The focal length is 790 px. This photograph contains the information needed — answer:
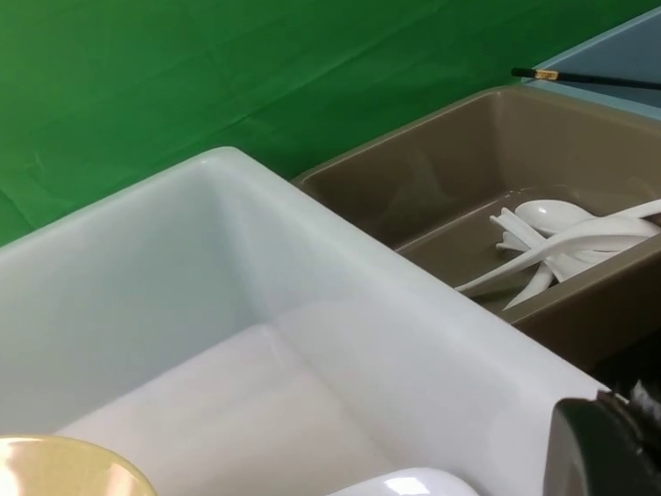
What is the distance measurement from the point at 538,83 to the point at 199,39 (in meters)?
0.293

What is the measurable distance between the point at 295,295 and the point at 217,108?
6.90 inches

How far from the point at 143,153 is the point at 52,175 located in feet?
0.223

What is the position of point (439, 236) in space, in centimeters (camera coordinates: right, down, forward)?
(9.7, -1.0, 70.3)

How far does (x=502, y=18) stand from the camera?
69.6 cm

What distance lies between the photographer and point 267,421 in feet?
1.792

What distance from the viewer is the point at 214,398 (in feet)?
1.918

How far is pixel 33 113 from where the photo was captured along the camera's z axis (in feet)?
1.823

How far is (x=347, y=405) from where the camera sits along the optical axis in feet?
1.724

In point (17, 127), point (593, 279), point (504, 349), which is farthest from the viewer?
point (17, 127)

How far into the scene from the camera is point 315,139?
0.658 meters

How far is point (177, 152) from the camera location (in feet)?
2.003

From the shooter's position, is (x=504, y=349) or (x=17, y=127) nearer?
(x=504, y=349)

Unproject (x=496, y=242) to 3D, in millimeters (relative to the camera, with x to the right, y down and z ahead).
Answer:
(138, -5, 663)

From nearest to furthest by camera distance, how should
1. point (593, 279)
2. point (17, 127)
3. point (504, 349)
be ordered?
1. point (504, 349)
2. point (593, 279)
3. point (17, 127)

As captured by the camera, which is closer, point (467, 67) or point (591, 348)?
point (591, 348)

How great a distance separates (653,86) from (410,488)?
20.85 inches

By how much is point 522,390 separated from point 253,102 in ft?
1.291

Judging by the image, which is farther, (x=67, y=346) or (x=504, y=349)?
(x=67, y=346)

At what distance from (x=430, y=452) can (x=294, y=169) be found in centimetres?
31.2

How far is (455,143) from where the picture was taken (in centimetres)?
69.5

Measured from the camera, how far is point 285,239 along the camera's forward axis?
494 millimetres

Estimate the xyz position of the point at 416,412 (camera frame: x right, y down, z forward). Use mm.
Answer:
(44, 84, 405)
